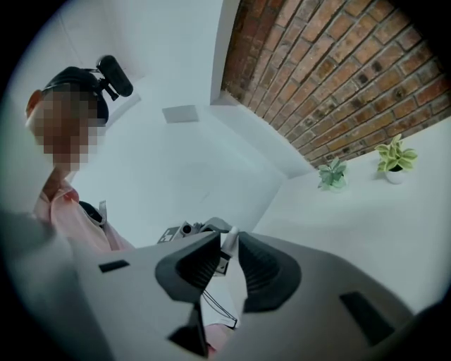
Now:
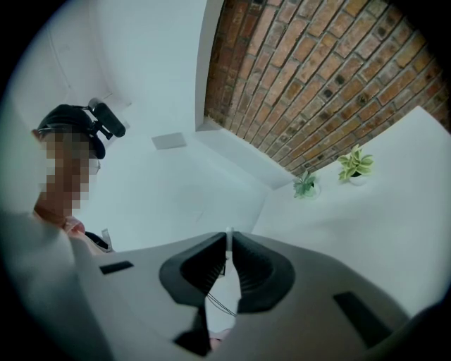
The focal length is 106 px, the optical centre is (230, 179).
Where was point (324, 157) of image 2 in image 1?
[349, 151]
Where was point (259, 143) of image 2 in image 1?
[280, 124]
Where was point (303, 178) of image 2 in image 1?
[332, 166]
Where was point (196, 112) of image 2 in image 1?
[213, 84]
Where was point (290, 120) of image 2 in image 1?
[319, 101]
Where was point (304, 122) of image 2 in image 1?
[334, 106]
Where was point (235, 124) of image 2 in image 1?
[254, 100]
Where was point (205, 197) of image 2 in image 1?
[213, 177]
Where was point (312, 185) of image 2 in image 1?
[342, 175]
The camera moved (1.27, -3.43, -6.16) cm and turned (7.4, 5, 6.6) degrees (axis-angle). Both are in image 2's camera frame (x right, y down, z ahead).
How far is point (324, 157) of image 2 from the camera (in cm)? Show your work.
Match in image 1: (349, 151)
Lens distortion: too large to triangulate
Estimated depth ≈ 48.3 cm
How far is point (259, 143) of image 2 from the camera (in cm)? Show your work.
Match in image 1: (280, 124)
Lens distortion: too large to triangulate
Estimated depth ≈ 67.8 cm
